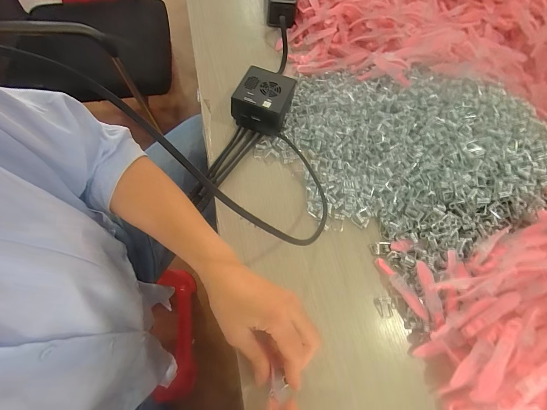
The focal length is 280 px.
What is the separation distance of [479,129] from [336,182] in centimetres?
21.3

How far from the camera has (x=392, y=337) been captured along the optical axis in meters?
0.301

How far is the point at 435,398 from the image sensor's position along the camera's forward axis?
0.277 metres

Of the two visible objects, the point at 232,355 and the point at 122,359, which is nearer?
the point at 122,359

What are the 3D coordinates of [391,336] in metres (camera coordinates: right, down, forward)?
(0.129, 0.145, 0.302)

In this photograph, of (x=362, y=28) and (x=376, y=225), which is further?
(x=362, y=28)

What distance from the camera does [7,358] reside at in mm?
193

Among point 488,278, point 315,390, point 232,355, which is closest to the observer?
point 315,390

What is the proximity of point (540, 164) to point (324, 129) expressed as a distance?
0.288 meters

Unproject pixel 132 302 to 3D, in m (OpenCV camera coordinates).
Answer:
(-0.169, 0.116, 0.329)

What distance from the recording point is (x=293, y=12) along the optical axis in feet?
1.737

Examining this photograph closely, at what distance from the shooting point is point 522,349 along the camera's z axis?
0.888 ft

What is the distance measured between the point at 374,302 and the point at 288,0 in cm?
53.7

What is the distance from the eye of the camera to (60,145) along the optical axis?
0.244 metres

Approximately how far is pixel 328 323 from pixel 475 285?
0.530ft

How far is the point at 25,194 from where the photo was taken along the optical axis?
0.672 feet

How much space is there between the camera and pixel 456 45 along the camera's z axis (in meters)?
0.430

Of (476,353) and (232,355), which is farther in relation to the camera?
(232,355)

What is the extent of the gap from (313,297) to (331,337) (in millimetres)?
45

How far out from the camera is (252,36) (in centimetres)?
51.7

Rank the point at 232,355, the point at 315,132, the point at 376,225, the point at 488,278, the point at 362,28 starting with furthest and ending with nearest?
the point at 232,355, the point at 362,28, the point at 315,132, the point at 376,225, the point at 488,278

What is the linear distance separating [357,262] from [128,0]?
120.8cm

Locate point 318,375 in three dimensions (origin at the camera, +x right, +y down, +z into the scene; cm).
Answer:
(4.5, 17.0, 27.4)
